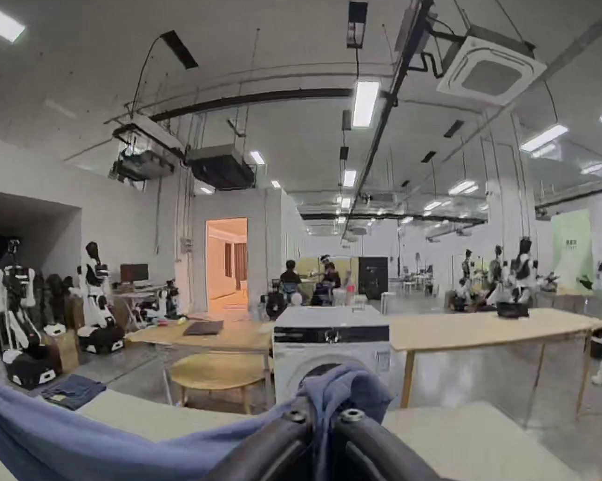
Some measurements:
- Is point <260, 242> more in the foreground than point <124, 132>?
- Nope.
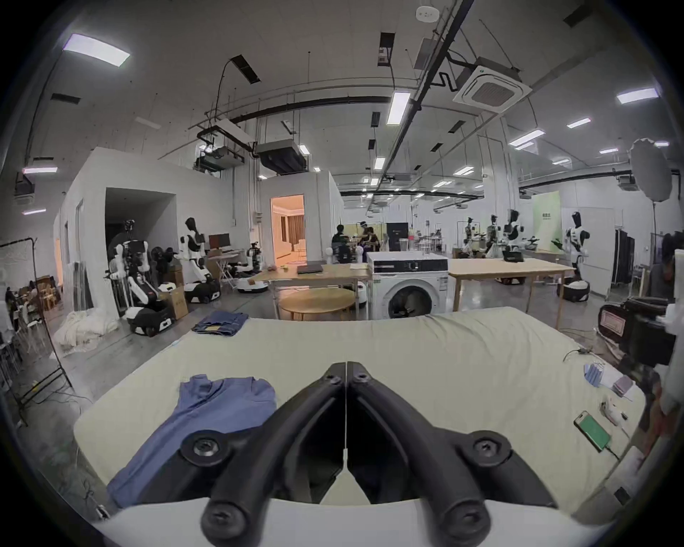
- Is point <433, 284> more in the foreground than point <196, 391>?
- Nope.
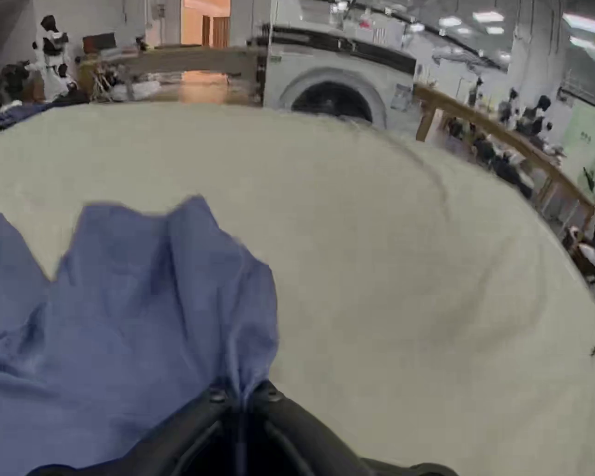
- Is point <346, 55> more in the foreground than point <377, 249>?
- Nope.
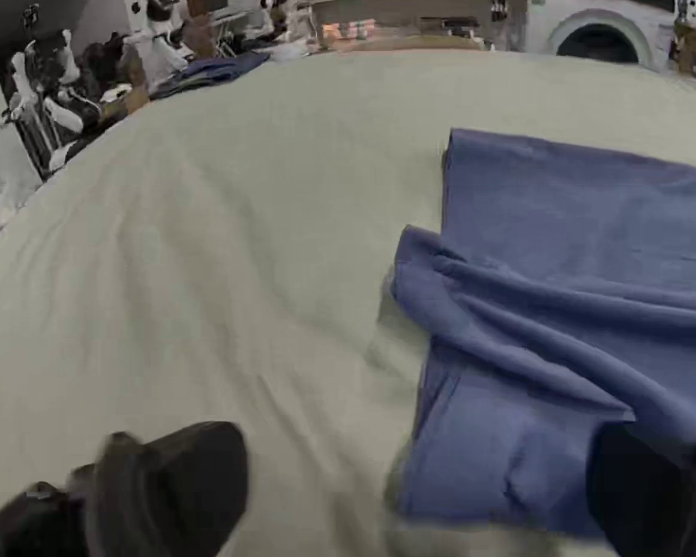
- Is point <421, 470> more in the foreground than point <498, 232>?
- Yep.
